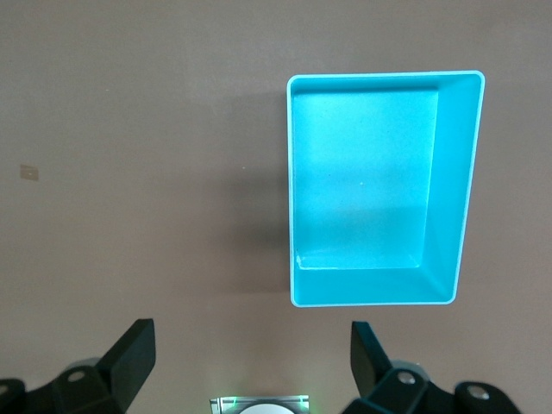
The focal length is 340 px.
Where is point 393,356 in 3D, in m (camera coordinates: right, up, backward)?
(0.219, -0.280, -0.627)

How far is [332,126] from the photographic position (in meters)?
0.517

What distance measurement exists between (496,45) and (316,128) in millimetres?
286

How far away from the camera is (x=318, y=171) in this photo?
535mm

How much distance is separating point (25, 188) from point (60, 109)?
0.493 feet

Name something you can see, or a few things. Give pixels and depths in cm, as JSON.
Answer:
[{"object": "bin", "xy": [466, 189], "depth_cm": 44.3}]

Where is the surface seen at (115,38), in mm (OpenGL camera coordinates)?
(-240, 250, -486)

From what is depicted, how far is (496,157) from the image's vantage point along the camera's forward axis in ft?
1.722

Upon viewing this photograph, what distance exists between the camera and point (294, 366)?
635 millimetres

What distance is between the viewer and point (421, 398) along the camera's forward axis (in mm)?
97

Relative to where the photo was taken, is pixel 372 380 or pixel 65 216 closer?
pixel 372 380

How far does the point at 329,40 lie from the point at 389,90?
0.381 feet

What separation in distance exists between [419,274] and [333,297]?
166 millimetres

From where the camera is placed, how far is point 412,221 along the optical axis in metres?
0.555

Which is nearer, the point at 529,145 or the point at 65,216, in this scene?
the point at 529,145

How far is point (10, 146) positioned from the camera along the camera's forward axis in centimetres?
53.0

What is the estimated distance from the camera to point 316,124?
1.694ft

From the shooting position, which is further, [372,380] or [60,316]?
[60,316]
